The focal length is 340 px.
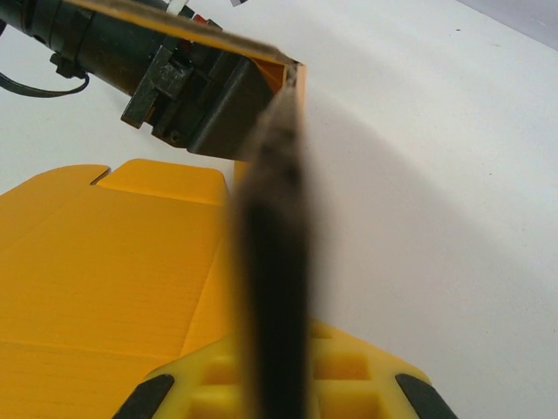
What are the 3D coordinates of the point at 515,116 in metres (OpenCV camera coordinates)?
(0.219, -0.086, 0.314)

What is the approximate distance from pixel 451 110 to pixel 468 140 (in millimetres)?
38

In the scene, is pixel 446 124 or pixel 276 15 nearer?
pixel 446 124

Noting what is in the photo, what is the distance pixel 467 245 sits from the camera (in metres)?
0.243

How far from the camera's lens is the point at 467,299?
22.2cm

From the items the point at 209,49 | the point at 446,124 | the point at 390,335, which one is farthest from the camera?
the point at 446,124

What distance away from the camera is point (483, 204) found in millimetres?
262

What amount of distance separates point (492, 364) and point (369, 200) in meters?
0.130

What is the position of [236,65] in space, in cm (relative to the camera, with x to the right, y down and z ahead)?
(-2.3, -7.5, 17.6)

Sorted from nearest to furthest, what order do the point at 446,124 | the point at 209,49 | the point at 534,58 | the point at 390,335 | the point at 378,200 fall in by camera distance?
the point at 209,49
the point at 390,335
the point at 378,200
the point at 446,124
the point at 534,58

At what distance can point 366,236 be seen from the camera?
0.803ft

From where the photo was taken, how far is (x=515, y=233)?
0.249m

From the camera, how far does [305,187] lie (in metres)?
0.266

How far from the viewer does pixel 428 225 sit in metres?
0.251

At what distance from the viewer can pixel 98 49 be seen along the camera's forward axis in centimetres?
17.4

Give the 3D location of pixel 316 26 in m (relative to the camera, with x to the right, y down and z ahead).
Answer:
(0.041, -0.208, 0.386)

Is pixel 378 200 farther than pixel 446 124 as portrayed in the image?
No

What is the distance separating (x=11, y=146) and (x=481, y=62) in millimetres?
458

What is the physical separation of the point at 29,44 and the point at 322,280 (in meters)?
0.394

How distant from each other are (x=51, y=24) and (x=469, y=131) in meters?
0.316

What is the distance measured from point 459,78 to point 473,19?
4.71 inches

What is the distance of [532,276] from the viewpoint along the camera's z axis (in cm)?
23.2

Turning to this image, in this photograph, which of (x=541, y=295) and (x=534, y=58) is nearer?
(x=541, y=295)
